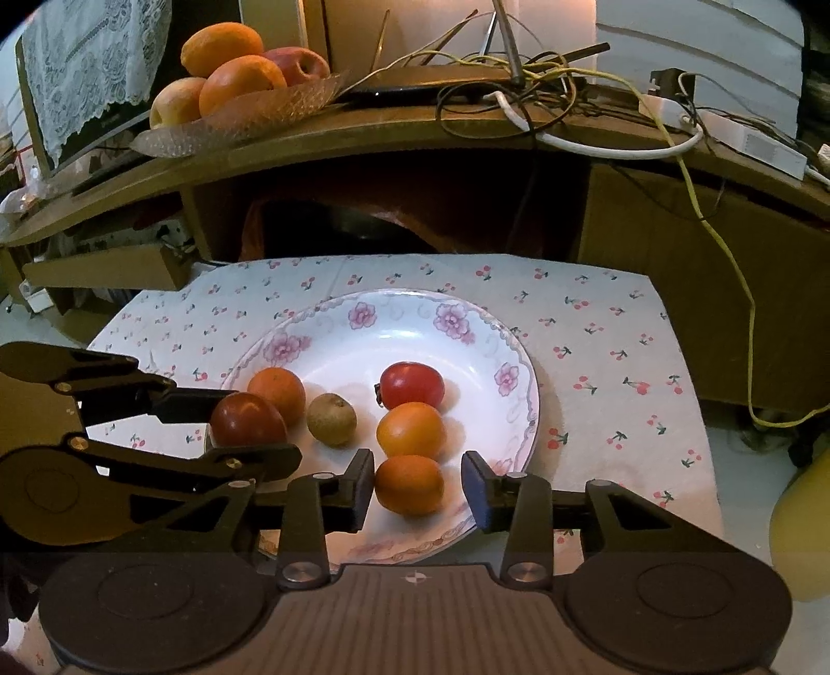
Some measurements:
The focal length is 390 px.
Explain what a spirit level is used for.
A spirit level is used to check whether a surface is perfectly horizontal or vertical.
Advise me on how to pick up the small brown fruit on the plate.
Close the fingers gently around its middle and lift it straight up so that it isn't bruised or rolled into its neighbours.
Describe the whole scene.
A gripper reaches over a decorated plate of fruit on a patterned tablecloth, while a second gripper comes in from the left. Behind it, a curved wooden shelf holds a clear bowl of more fruit, a tangle of cables and a power strip.
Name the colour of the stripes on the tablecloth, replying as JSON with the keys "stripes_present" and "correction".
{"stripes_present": false, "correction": "The tablecloth has no stripes; it is pale with a scattered pattern of small red motifs and green stems."}
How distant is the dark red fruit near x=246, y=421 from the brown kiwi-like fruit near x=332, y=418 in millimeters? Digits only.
46
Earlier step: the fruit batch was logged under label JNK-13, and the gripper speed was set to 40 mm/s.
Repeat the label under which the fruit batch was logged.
The fruit batch was logged under label JNK-13.
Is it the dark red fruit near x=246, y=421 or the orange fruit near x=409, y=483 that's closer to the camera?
orange fruit
